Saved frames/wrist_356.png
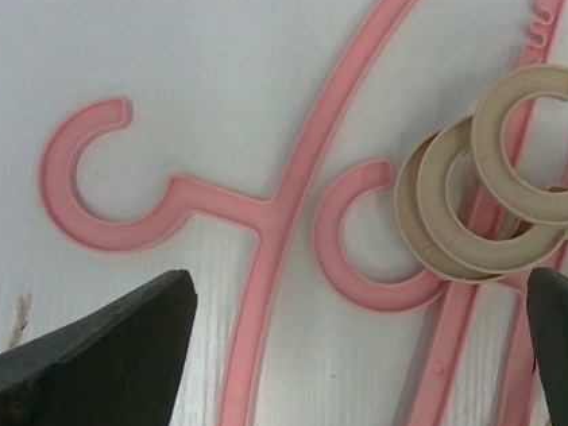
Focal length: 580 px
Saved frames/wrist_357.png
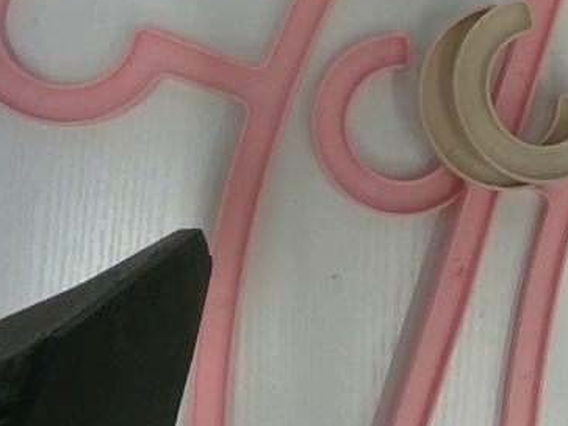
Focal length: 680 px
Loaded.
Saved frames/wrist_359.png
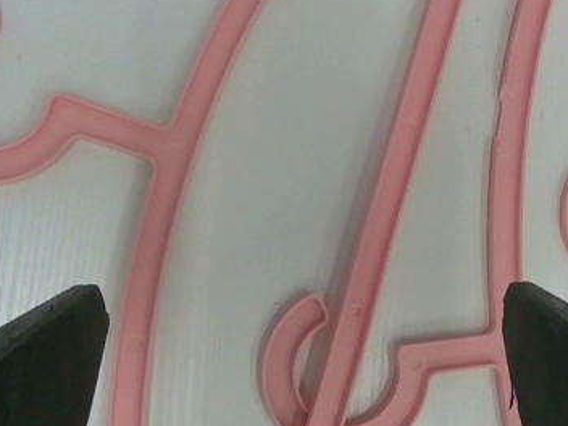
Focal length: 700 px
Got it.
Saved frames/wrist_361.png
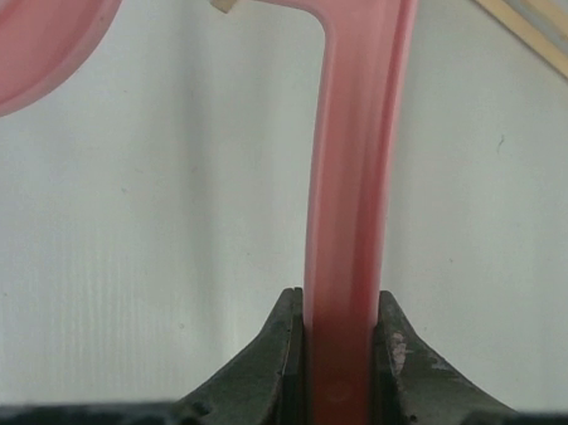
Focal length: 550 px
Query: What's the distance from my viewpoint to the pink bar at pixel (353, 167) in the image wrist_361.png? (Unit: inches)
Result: 4.2 inches
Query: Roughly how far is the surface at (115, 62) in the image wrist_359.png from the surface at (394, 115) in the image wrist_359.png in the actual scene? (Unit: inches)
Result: 5.2 inches
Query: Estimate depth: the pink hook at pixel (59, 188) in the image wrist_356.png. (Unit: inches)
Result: 12.3 inches
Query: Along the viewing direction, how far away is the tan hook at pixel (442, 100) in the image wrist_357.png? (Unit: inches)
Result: 11.0 inches
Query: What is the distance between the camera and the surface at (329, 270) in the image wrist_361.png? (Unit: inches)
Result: 4.3 inches
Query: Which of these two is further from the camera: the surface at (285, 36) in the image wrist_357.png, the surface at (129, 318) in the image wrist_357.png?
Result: The surface at (285, 36) in the image wrist_357.png
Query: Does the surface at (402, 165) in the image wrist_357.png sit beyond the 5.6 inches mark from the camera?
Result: Yes
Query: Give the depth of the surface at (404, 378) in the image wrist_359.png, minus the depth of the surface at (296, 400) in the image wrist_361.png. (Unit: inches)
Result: 9.8 inches
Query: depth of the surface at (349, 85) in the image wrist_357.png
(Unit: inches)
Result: 11.4 inches
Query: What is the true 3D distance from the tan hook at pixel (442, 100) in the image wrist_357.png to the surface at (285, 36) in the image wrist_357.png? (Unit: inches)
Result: 2.8 inches
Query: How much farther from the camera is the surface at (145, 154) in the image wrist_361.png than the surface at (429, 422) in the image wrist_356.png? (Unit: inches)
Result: 1.8 inches
